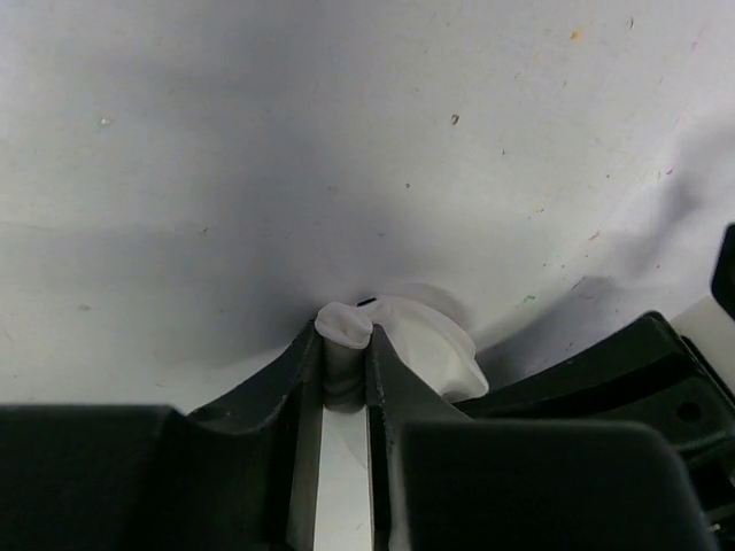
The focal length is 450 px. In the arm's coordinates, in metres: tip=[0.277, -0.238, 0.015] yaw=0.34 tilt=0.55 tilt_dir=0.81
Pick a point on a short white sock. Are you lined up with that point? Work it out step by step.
Short white sock: pixel (423, 347)
Going straight down, the gripper lands at: (337, 317)
Error right in the picture ~ 0.029 m
Error up in the picture ~ -0.015 m
Picture right, in the arm's axes = (cos(yaw), sin(yaw)) = (cos(0.34), sin(0.34)) = (0.943, 0.333)
Picture up, in the arm's axes = (-sin(yaw), cos(yaw)) = (-0.333, 0.943)
Move = error right * picture right + error up * picture up = 0.029 * (0.943, 0.333) + (-0.015) * (-0.333, 0.943) = (0.032, -0.004) m
Target = tip + move = (0.277, -0.238) + (0.032, -0.004) = (0.309, -0.242) m
Distance to move = sqrt(0.032**2 + (-0.004)**2) = 0.032 m
Lined up (within 0.02 m)? 0.032 >= 0.02, so no
